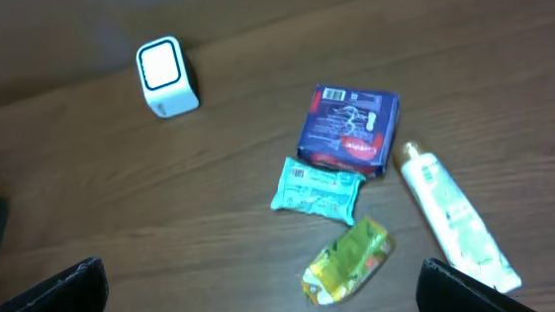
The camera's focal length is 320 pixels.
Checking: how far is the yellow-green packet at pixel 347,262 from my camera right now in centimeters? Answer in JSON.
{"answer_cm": 41.7}
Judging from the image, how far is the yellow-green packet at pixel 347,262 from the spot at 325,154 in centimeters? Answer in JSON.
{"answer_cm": 15.0}
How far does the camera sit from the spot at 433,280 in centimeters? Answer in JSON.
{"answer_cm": 8.8}
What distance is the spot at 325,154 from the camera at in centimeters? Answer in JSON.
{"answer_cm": 46.6}
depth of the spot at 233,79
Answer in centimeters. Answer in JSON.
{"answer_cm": 62.5}
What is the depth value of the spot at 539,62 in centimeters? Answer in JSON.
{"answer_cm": 50.2}
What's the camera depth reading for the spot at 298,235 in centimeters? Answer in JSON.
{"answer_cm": 48.4}
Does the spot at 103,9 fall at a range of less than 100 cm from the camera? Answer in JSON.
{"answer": true}
